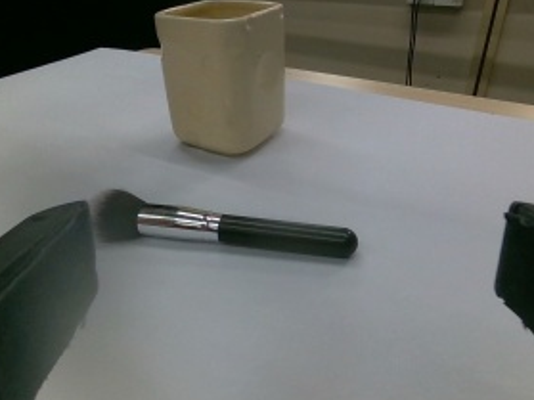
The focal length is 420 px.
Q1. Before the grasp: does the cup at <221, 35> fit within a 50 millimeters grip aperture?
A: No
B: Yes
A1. A

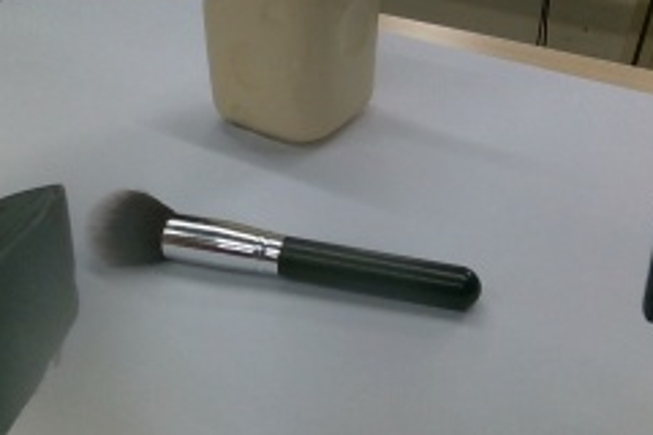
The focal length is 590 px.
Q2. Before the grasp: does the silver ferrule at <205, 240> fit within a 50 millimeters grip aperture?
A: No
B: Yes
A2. B

